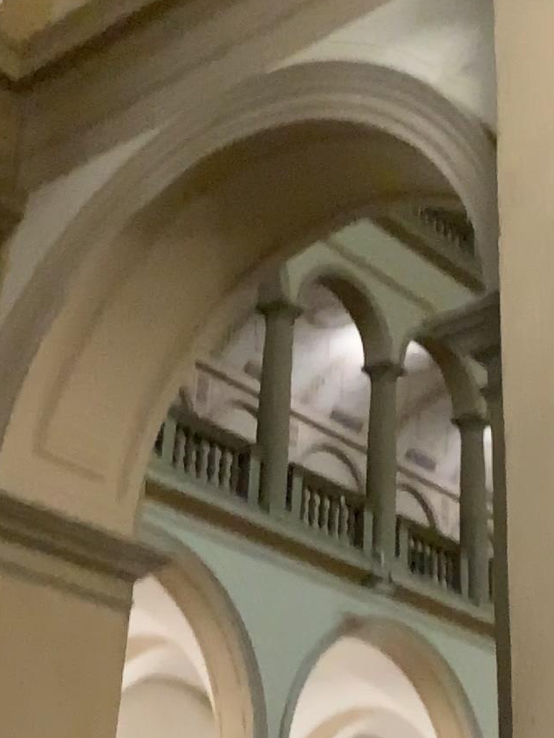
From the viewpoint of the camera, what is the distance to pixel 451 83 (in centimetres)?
341

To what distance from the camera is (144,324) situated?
442 centimetres

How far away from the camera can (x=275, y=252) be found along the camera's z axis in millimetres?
4399

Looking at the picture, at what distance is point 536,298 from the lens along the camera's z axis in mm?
2688

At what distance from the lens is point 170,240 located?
4.35 metres

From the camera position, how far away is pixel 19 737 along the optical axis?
13.0 ft

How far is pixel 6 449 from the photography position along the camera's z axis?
4.19m

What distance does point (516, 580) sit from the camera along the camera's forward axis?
2469 mm

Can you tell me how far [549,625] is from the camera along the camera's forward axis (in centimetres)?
239

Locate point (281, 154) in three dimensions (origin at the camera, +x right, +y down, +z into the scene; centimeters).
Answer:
(1, -62, 408)

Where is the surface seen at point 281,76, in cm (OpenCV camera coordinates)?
(1, -80, 382)
